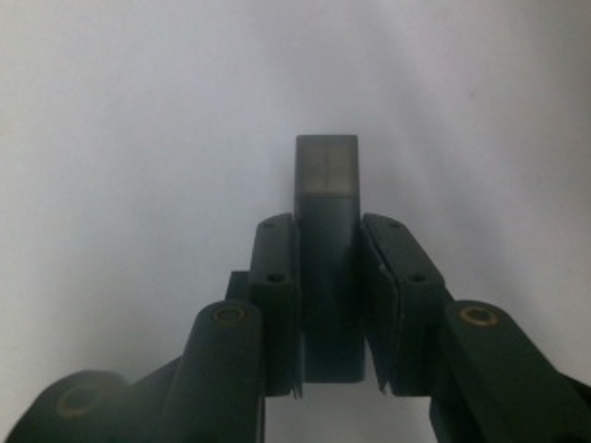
[INFO] deeper object, the surface at (x=551, y=16) vs the small dark block near (x=326, y=199): surface at (x=551, y=16)
[INFO] real distance the surface at (x=328, y=52) to the surface at (x=335, y=424) (cm): 11.5
[INFO] direct distance the small dark block near (x=326, y=199)–the surface at (x=312, y=191) (cm): 0.4
